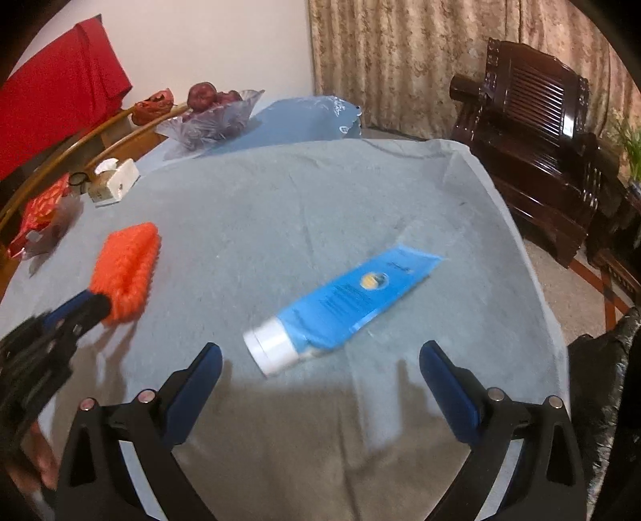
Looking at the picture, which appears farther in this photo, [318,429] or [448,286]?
[448,286]

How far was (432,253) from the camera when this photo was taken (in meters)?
0.18

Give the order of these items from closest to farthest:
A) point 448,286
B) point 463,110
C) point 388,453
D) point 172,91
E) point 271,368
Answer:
point 388,453, point 271,368, point 448,286, point 463,110, point 172,91

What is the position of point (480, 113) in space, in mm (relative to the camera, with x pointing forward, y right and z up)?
(749, 713, 713)

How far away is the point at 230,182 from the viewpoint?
11.14 inches

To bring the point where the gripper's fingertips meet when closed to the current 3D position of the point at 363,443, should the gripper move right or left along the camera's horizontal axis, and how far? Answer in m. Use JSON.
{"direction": "right", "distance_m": 0.021}

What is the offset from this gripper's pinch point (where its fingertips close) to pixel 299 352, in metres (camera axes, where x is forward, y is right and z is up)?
(0.005, -0.013, -0.009)

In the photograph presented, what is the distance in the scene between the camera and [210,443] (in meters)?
0.10

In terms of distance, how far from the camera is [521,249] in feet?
0.45

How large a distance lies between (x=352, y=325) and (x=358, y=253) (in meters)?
0.07

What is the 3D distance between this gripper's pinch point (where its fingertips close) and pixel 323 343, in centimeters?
0.5

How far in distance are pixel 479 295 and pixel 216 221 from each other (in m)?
0.25

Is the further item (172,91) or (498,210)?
(172,91)

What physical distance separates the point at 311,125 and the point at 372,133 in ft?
5.34

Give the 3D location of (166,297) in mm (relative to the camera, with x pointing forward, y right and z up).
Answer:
(178, -131, -21)

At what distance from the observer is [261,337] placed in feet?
0.45

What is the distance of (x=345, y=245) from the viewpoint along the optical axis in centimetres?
19.3

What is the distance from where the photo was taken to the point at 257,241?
20.8 cm

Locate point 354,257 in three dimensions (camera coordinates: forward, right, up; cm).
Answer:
(18.3, 2.5, 1.1)

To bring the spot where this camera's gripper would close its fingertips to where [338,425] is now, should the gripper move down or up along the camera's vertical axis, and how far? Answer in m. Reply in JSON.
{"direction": "down", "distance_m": 0.043}

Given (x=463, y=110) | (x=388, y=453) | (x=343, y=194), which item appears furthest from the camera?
(x=463, y=110)

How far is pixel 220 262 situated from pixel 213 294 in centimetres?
3.4

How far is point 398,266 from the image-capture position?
16.3 centimetres

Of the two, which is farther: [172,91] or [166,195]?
[172,91]

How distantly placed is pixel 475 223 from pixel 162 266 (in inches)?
11.41

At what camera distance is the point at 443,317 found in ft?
0.47

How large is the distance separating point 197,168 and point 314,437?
0.39 m
